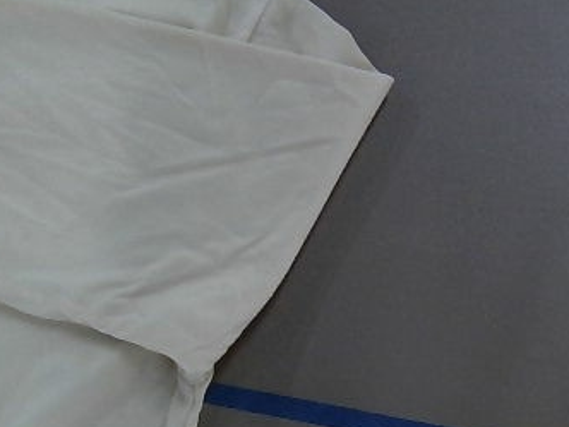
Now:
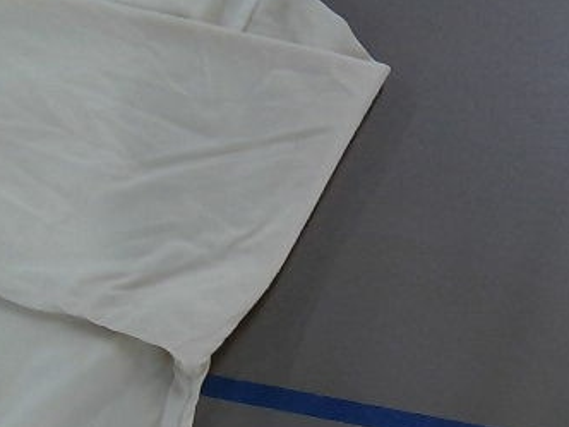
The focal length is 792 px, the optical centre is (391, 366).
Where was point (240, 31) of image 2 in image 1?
[245, 42]
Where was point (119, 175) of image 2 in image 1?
[123, 184]
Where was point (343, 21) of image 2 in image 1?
[347, 32]
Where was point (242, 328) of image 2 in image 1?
[245, 336]
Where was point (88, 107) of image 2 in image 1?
[93, 116]
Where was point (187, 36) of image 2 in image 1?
[192, 47]
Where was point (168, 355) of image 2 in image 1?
[172, 363]
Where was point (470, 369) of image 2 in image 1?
[472, 378]
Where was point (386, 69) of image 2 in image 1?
[389, 80]
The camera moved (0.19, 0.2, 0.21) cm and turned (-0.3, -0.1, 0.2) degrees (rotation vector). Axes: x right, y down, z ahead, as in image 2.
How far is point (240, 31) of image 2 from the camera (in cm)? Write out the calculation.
Match in image 1: (245, 42)
Lens distortion: small
Without the rotation = (245, 42) rotated by (0.3, 0.1, -0.2) degrees = (245, 38)
Parallax in y = 38 - 31 = 7 px, too small to triangulate
Depth by eye ~ 35.2 cm
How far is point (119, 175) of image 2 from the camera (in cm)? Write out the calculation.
Match in image 1: (123, 184)
Lens distortion: small
Without the rotation = (123, 184) rotated by (0.3, 0.1, -0.2) degrees = (124, 181)
Parallax in y = 181 - 175 = 6 px, too small to triangulate
Depth by eye ~ 34.8 cm
